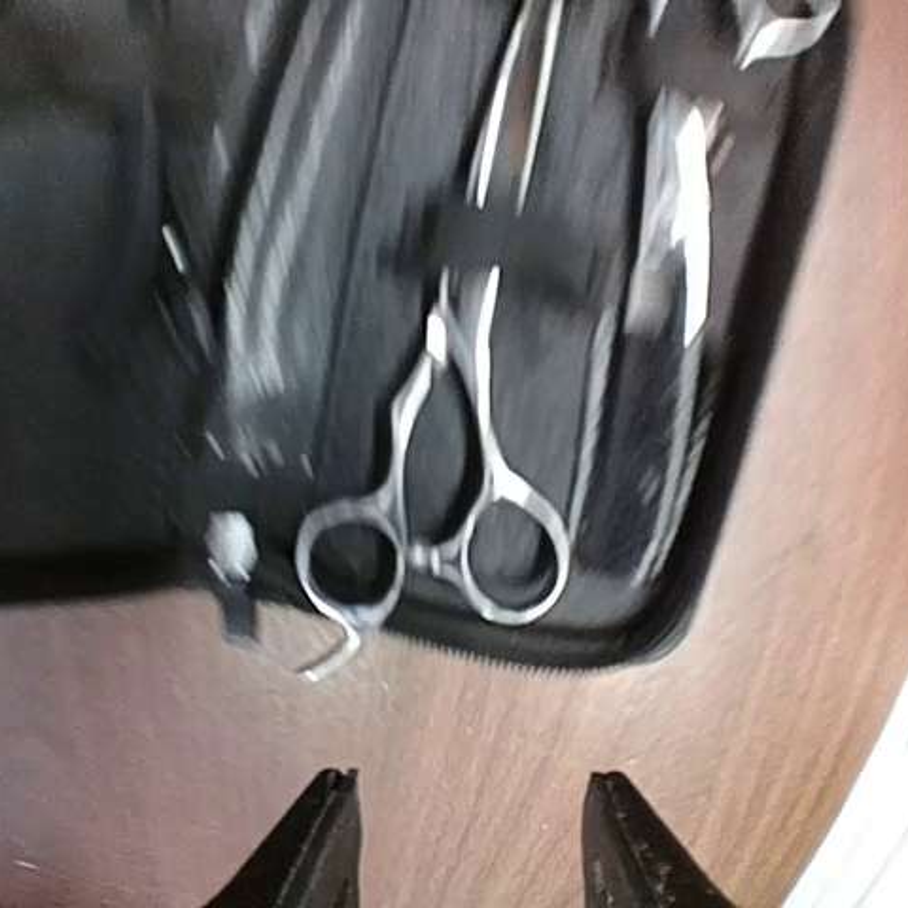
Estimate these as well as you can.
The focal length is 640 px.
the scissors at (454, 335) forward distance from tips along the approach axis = 5.7 cm.
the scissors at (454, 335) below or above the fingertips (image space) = Above.
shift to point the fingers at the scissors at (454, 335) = 0.4 cm to the left, 6.1 cm up.
